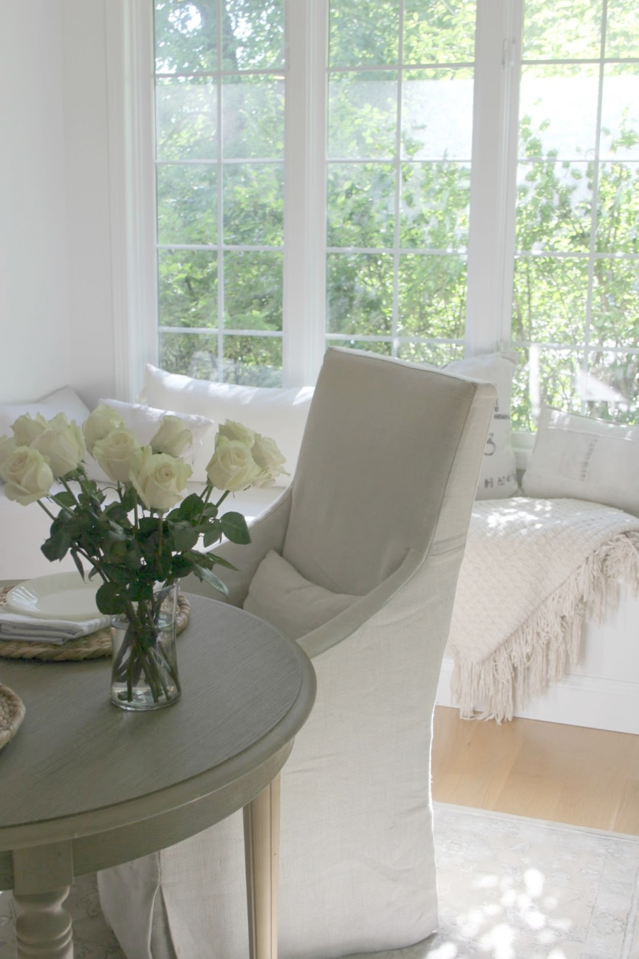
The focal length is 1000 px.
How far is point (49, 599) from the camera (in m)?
1.595
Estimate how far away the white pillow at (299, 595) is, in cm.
190.6
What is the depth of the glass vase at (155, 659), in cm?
122.9
